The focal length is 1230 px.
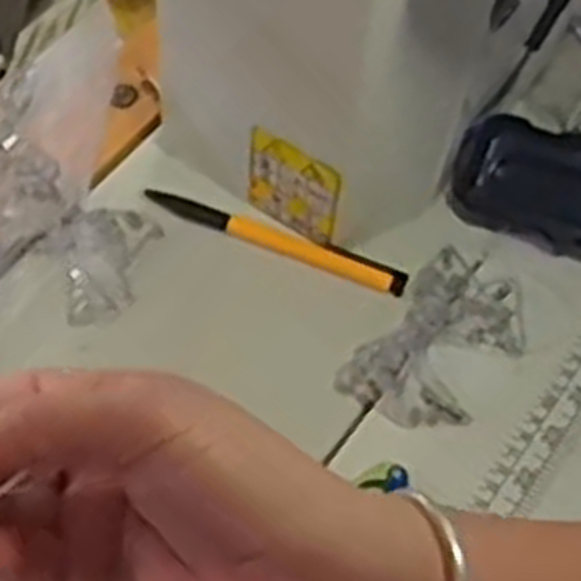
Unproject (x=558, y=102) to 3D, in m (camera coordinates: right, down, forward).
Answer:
(0.144, -0.101, 0.662)

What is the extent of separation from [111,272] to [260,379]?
0.620 feet

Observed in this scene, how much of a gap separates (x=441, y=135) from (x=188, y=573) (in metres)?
0.316

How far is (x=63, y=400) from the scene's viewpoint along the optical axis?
325 millimetres

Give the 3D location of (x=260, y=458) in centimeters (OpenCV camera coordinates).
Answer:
(-0.8, 4.4, 32.7)

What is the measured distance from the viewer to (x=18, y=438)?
324 mm

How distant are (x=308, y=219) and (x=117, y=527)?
26.6 centimetres

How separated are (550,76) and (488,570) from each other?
1.245ft

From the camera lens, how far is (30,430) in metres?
0.324

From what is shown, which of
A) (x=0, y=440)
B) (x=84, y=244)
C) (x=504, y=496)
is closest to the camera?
(x=0, y=440)

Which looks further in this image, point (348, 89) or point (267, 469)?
point (348, 89)

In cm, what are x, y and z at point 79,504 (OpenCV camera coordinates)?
(-6.1, 6.2, 35.8)

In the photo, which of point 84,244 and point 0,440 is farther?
point 84,244

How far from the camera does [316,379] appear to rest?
2.440 ft

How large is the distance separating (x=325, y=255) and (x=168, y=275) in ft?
0.510

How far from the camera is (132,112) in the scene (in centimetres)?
63.4

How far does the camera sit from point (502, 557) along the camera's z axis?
0.358 meters

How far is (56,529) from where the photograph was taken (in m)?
0.355

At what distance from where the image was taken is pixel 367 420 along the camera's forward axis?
549mm

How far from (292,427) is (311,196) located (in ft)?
0.690

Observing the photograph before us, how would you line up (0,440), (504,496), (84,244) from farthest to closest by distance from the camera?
(84,244) > (504,496) > (0,440)

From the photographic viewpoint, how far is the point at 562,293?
587 millimetres
